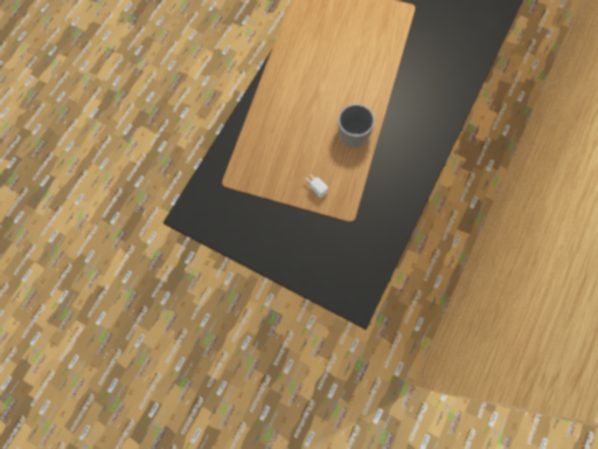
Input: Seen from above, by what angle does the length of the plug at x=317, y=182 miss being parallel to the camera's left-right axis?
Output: 47 degrees
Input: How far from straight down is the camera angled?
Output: 17 degrees
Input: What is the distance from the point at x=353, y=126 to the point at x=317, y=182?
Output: 17.7 cm
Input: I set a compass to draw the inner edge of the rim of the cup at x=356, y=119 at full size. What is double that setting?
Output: 7.4 cm
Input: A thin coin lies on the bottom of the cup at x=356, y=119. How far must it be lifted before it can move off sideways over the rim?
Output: 6.2 cm
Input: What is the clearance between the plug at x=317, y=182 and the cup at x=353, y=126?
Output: 10.9 cm
